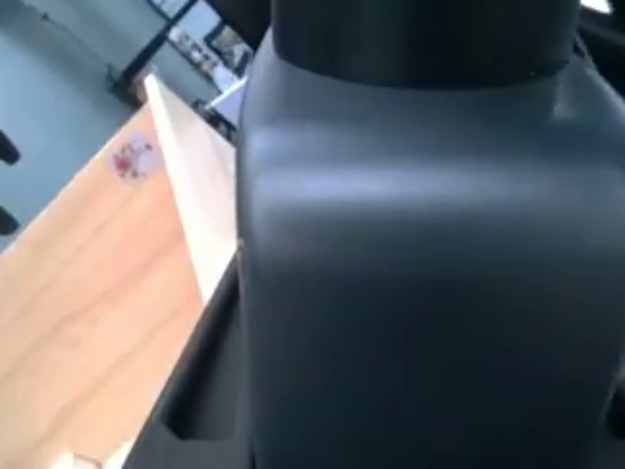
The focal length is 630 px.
the spot at pixel (x=70, y=336) camera depth (meters):
1.3
est. distance the spot at pixel (x=103, y=325) to the spot at pixel (x=66, y=207) (meters):
0.3
depth to the spot at pixel (x=72, y=290) (meters):
1.2
